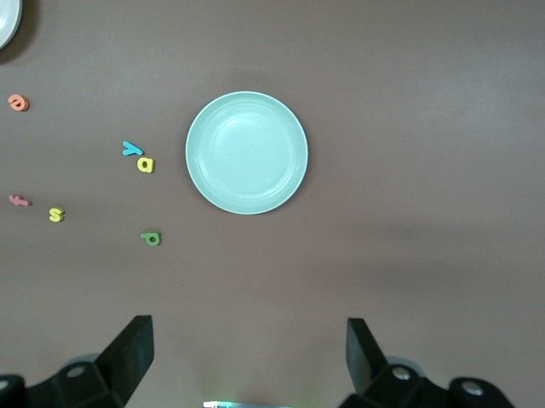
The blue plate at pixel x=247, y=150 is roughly 20 cm across.
